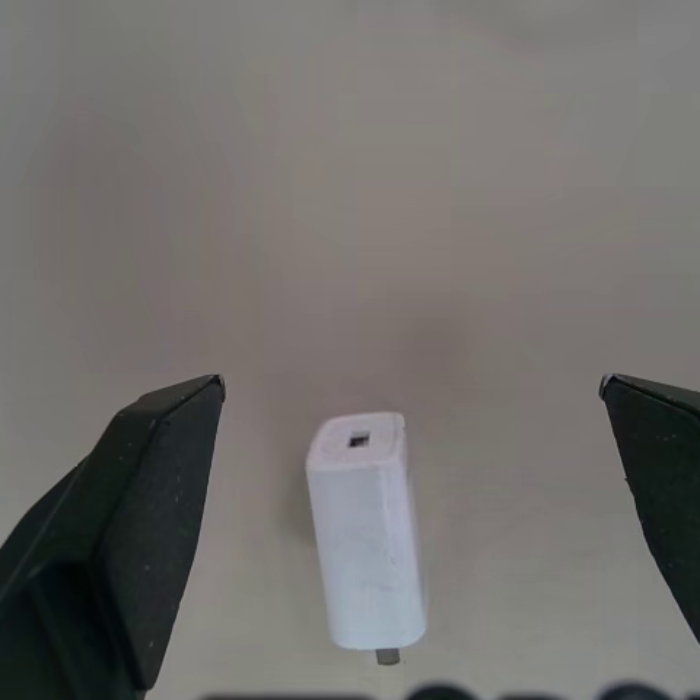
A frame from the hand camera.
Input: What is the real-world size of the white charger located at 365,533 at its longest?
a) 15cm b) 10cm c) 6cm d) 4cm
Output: c
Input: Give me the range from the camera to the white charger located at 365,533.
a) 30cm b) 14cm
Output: b
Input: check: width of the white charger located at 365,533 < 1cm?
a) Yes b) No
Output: b
